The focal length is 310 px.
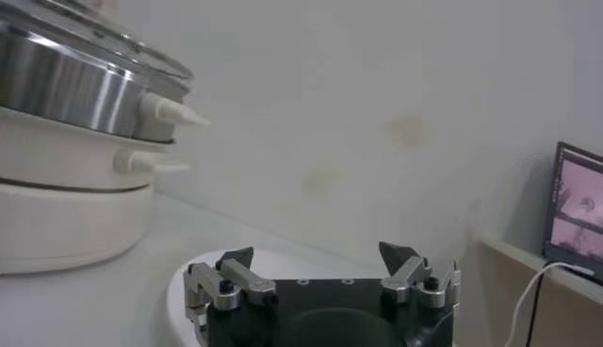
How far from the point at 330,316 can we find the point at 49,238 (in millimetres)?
289

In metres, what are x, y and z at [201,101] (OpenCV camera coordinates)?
(-0.226, -0.171, 0.682)

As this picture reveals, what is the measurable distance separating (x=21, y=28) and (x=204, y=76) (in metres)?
0.459

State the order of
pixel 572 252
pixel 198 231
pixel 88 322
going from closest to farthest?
pixel 88 322 → pixel 198 231 → pixel 572 252

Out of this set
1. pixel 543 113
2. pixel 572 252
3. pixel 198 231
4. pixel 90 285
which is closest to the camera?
pixel 90 285

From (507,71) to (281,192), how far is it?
0.571 meters

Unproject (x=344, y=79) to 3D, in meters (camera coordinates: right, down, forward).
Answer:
(0.089, -0.217, 0.678)

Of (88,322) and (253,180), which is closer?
(88,322)

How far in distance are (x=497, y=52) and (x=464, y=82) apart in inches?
3.84

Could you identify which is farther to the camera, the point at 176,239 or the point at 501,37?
the point at 501,37

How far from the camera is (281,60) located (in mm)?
678

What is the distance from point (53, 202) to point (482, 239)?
77.5cm

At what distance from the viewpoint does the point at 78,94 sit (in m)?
0.266

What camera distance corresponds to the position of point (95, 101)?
27.7cm

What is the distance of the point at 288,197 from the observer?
0.693 metres

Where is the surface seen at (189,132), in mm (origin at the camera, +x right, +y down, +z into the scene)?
(-247, -101, 673)

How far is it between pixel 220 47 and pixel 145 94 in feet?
1.362

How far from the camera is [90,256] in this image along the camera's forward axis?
32.4 centimetres

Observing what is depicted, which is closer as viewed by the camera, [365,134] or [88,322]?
[88,322]

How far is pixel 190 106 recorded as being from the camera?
0.670 metres

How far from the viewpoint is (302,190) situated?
69.2 centimetres

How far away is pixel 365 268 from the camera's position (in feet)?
2.243

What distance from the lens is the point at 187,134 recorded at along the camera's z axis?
673 mm
